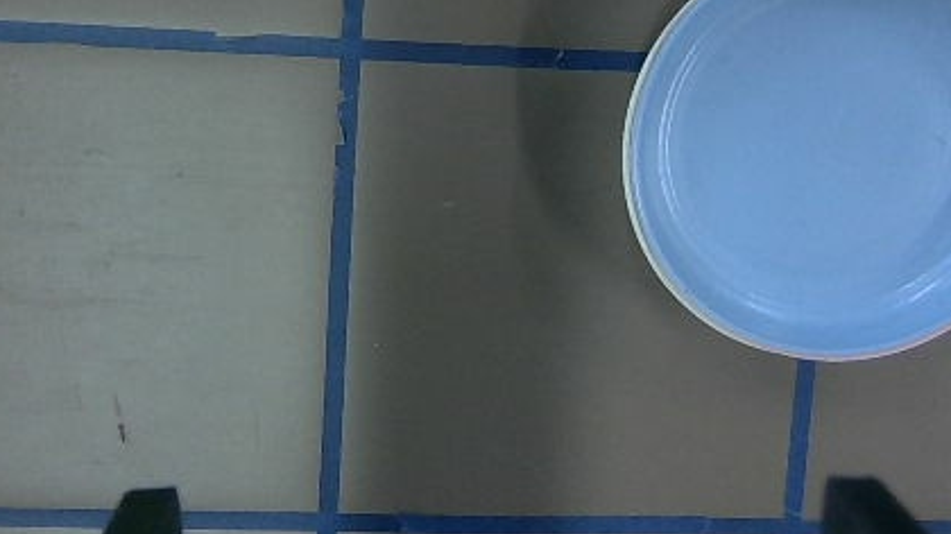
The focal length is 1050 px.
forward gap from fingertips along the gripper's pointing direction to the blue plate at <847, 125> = 36.5cm
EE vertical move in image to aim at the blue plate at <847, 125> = Up
